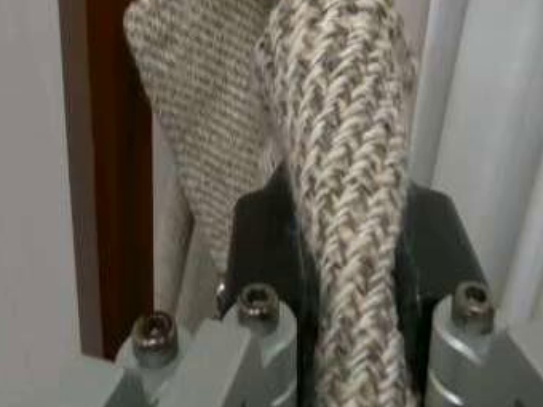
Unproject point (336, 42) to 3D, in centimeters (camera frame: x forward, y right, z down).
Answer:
(11.6, 1.5, -2.7)

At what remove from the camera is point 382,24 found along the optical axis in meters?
0.12

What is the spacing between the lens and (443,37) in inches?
21.11

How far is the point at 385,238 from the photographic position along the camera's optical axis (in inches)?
4.07

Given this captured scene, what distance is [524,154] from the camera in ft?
1.55

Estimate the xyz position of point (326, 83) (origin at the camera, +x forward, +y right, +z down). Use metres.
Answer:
(0.114, 0.012, -0.020)

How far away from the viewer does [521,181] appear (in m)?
0.48

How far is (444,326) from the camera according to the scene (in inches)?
3.52

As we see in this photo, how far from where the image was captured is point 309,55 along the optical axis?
0.12m

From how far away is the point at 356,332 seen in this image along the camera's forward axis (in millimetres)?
97

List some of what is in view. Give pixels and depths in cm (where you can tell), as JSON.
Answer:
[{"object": "dark wooden rack post", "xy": [107, 47]}, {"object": "knitted garment", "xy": [340, 208], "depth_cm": 10.5}]
